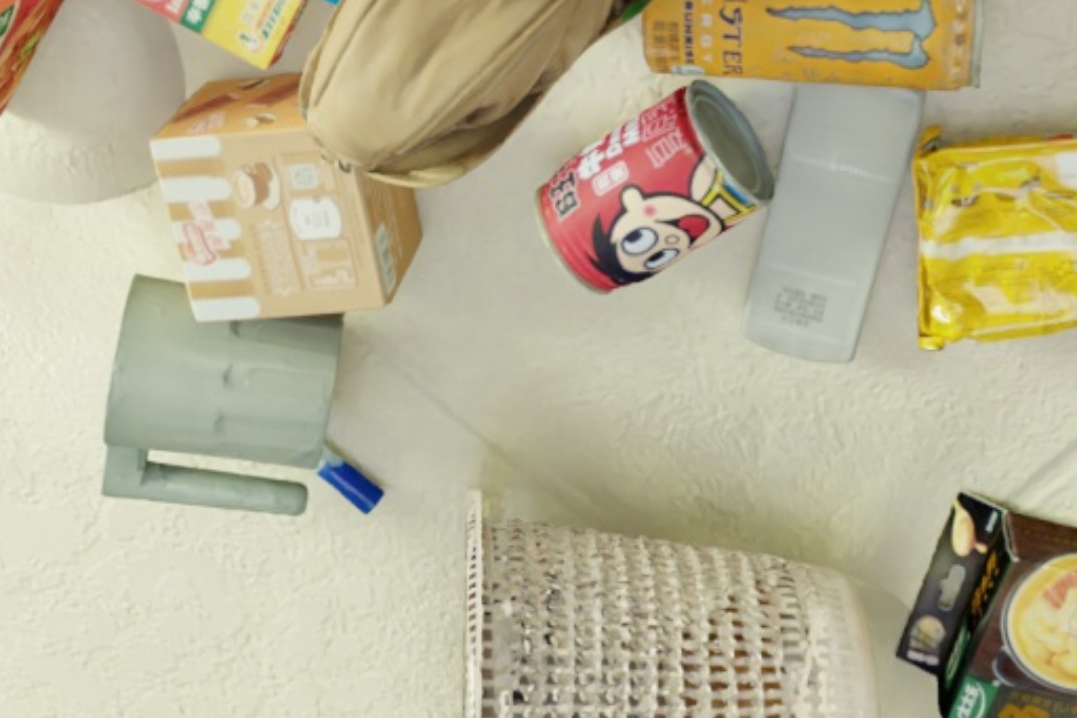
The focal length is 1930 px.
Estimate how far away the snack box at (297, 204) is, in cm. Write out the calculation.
Endpoints: (162, 197), (416, 197)
Actual size ≈ 11.8 cm
Apparent size = 416 - 162 = 254 px
Depth = focal length × actual size / apparent size = 1930 × 11.8 / 254 = 89.7 cm
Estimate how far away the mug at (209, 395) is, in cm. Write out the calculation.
Endpoints: (109, 383), (330, 415)
Actual size ≈ 10.9 cm
Apparent size = √((330 - 109)² + (415 - 383)²) = 223 px
Depth = focal length × actual size / apparent size = 1930 × 10.9 / 223 = 94.3 cm
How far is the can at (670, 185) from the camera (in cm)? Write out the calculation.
Endpoints: (554, 252), (752, 126)
Actual size ≈ 10.7 cm
Apparent size = √((752 - 554)² + (252 - 126)²) = 235 px
Depth = focal length × actual size / apparent size = 1930 × 10.7 / 235 = 87.9 cm
